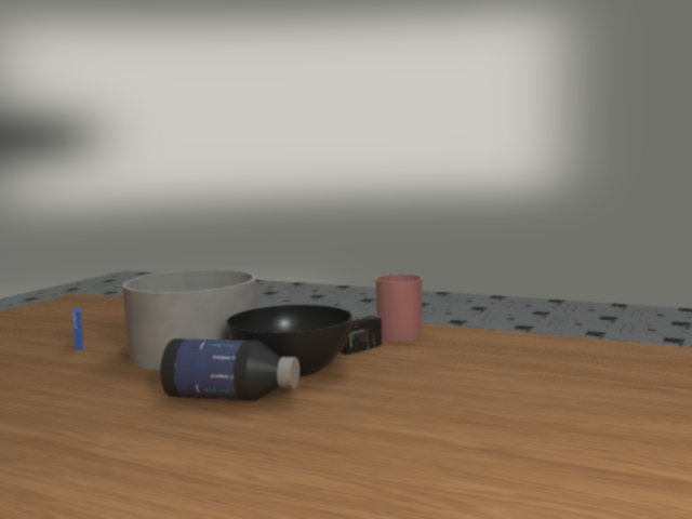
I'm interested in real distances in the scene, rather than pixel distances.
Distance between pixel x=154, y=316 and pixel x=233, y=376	7 inches
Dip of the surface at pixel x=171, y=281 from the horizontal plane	89°
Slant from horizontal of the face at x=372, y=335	90°
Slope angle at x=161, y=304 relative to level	89°
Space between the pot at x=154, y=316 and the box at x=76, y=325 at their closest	3 inches
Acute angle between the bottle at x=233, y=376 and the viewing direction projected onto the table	76°
